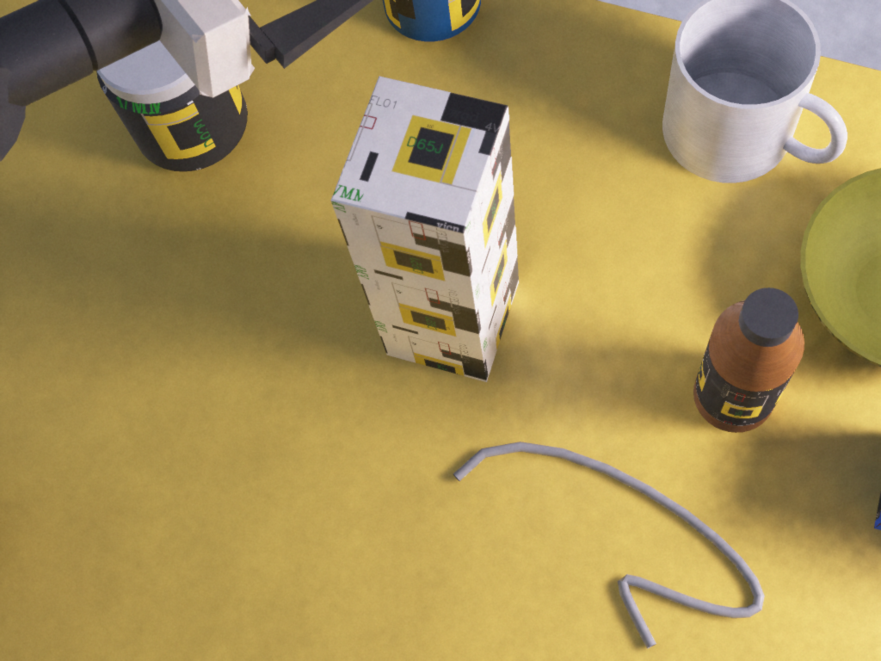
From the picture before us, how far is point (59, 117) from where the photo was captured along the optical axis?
90.6 centimetres

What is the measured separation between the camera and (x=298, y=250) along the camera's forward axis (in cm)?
84.7

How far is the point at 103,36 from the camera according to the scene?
576 millimetres

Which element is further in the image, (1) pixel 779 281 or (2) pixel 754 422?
(1) pixel 779 281

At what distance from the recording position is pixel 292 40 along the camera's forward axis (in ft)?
1.95

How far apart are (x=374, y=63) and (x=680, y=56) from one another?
244 mm

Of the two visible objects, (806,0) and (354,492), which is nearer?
(354,492)

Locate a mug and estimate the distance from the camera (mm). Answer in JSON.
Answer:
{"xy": [747, 72], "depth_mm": 860}

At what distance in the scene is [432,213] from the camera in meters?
0.60

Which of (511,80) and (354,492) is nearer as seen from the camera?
(354,492)

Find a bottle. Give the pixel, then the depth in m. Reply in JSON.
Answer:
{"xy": [748, 361], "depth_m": 0.673}

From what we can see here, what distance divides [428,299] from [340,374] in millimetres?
143

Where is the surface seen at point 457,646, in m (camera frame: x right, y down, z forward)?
(0.010, 0.195, 0.737)

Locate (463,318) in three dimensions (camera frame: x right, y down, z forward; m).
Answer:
(0.013, -0.007, 0.700)

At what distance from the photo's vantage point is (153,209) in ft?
2.85

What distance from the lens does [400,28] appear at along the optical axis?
894 mm

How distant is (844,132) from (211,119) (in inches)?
16.64

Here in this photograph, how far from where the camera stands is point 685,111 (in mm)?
789

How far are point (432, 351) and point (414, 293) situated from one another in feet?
0.31
